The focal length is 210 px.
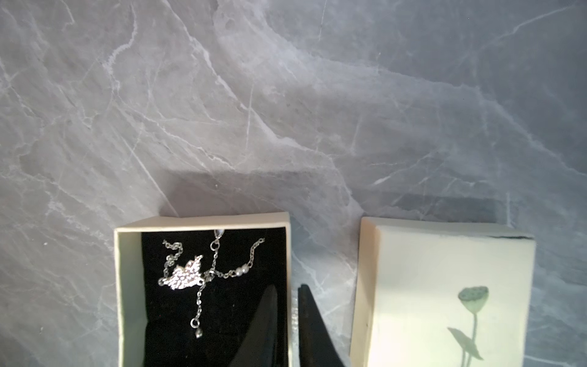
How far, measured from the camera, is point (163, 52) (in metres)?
0.129

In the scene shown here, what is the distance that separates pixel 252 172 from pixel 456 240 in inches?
4.75

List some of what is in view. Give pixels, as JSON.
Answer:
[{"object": "necklace", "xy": [187, 275]}]

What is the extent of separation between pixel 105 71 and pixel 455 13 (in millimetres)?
224

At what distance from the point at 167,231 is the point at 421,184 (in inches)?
6.04

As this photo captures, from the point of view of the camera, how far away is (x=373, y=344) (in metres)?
0.113

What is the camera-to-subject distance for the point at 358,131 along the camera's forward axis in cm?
13.1

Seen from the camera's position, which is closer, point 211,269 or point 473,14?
point 211,269

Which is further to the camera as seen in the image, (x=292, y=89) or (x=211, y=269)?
(x=292, y=89)

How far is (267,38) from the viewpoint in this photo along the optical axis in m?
0.129

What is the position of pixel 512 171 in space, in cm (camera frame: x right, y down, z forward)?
(14.5, -0.4, 13.2)

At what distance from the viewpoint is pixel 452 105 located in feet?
0.430

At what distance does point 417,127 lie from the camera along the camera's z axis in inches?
5.17

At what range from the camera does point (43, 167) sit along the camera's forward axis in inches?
5.15

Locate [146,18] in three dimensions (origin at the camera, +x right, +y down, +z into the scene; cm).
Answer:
(-8.8, -9.4, 12.9)

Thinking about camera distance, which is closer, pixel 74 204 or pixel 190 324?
pixel 190 324

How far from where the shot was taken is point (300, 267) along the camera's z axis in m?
0.134

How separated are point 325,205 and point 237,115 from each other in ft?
0.254
